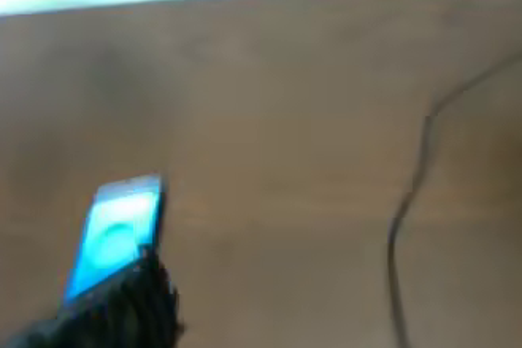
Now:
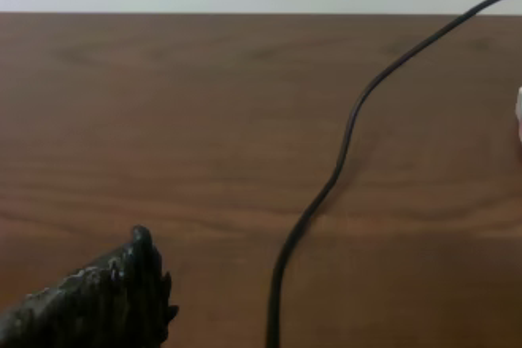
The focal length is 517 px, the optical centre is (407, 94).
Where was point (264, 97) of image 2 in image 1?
[351, 90]
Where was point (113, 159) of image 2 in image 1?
[257, 163]
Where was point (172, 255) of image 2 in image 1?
[319, 244]
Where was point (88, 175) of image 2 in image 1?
[244, 179]
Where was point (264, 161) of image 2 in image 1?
[363, 158]
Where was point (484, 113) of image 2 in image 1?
out of view
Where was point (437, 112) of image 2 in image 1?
[489, 96]
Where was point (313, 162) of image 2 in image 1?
[399, 157]
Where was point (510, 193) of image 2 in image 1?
out of view
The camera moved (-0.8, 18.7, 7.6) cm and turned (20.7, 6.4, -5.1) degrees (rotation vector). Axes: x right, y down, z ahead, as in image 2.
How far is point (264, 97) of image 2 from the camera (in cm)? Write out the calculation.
Match in image 1: (351, 90)
Lens distortion: small
Corrected for the turn = (351, 90) rotated by (-20.7, -6.4, 5.1) degrees = (277, 278)
Disparity in y = 278 - 97 = 181 px
Pixels from centre = 278 - 94 = 184 px
Depth = (focal length * move down - pixels from centre * move ahead) / disparity = (517 * 18.7 - 184 * 7.6) / 181 = (9667.9 - 1398.4) / 181 = 8269.5 / 181 = 45.7 cm
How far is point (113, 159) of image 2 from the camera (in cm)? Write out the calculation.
Match in image 1: (257, 163)
Lens distortion: small
Corrected for the turn = (257, 163) rotated by (-20.7, -6.4, 5.1) degrees = (152, 361)
Disparity in y = 361 - 159 = 202 px
Pixels from centre = 361 - 94 = 267 px
Depth = (focal length * move down - pixels from centre * move ahead) / disparity = (517 * 18.7 - 267 * 7.6) / 202 = (9667.9 - 2029.2) / 202 = 7638.7 / 202 = 37.8 cm
